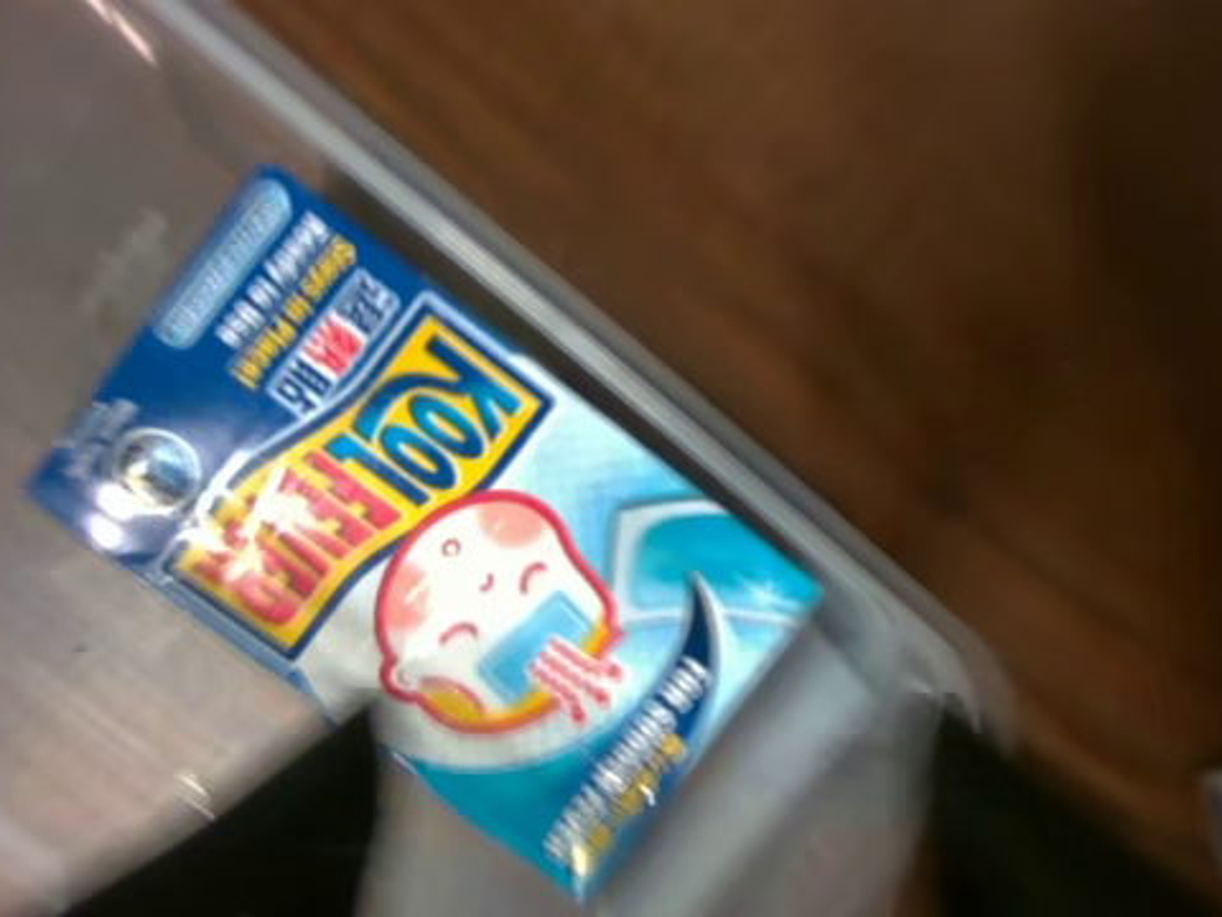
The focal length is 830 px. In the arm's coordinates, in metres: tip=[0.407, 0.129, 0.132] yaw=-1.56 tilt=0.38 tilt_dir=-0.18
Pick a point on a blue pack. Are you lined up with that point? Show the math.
Blue pack: pixel (332, 462)
Going straight down, the gripper lands at: (623, 570)
Offset right in the image ≈ -0.070 m
Offset up in the image ≈ 0.027 m
Image right, in the arm's axes = (cos(yaw), sin(yaw)) = (cos(-1.56), sin(-1.56)) = (0.011, -1.000)
Image up, in the arm's axes = (-sin(yaw), cos(yaw)) = (1.000, 0.011)
Move = offset right · image right + offset up · image up = -0.070 · (0.011, -1.000) + 0.027 · (1.000, 0.011) = (0.026, 0.070) m
Goal = tip + move = (0.407, 0.129) + (0.026, 0.070) = (0.433, 0.199) m
Length of the move = √(0.026² + 0.070²) = 0.075 m
Lined up (within 0.02 m)? 0.075 ≥ 0.02, so no
